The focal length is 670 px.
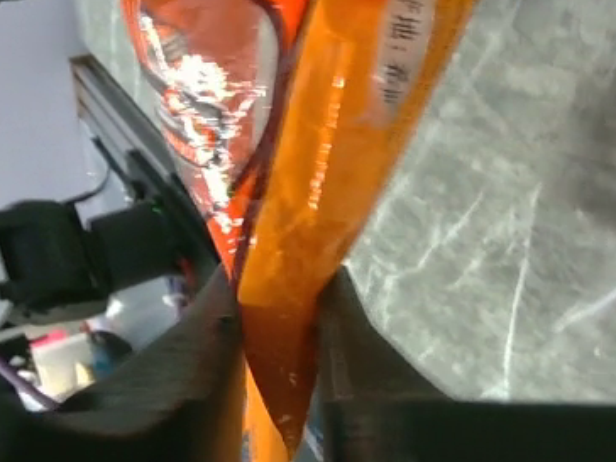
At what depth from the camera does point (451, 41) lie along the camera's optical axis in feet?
0.322

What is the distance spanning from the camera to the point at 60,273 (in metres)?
0.469

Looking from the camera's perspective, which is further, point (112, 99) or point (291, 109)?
point (112, 99)

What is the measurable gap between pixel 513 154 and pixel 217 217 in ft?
0.419

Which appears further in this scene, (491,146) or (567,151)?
(491,146)

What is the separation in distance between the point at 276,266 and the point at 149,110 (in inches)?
18.05

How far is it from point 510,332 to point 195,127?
0.164 m

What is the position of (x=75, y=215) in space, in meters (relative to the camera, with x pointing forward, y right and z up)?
(0.503, -0.176, 0.012)

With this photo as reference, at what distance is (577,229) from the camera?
0.645 feet

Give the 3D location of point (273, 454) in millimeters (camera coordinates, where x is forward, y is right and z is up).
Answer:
(132, -7, -43)

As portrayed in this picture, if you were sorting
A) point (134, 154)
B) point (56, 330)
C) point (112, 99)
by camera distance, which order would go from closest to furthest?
point (134, 154)
point (112, 99)
point (56, 330)

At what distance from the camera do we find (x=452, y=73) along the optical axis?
0.731 feet

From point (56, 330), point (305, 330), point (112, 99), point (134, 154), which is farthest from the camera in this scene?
point (56, 330)

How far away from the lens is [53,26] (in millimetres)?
687

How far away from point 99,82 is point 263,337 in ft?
2.016

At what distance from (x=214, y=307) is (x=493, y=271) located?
146mm

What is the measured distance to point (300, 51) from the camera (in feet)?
0.329

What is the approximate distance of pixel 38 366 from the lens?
0.940 meters

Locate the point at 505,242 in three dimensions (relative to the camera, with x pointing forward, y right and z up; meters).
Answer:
(0.226, 0.067, -0.004)

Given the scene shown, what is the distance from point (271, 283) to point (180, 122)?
3.1 centimetres

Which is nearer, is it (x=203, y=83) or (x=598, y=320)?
(x=203, y=83)

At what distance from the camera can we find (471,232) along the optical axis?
239 mm

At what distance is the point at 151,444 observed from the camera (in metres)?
0.066
